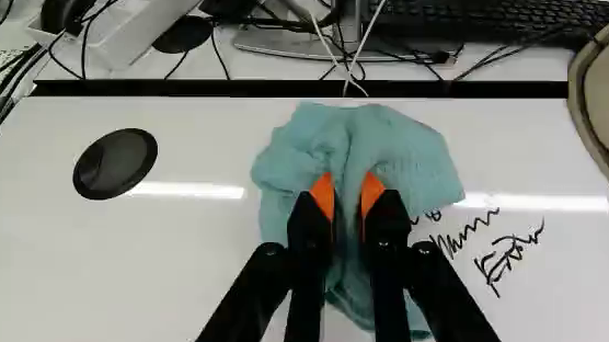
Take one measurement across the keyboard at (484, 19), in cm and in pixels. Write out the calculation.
Actual size: about 32.5 cm
Edge pixels: (380, 13), (603, 27)
Size in the image = sqrt((603 - 380)^2 + (27 - 13)^2) = 223 px
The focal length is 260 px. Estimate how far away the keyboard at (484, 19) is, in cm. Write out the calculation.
Distance = focal length * actual size / size in the image = 260 * 32.5 / 223 = 37.9 cm
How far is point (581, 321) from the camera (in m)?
0.216
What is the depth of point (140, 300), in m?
0.225
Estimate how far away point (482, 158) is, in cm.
29.8
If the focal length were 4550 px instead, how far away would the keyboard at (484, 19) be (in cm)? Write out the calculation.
Distance = focal length * actual size / size in the image = 4550 * 32.5 / 223 = 663.1 cm
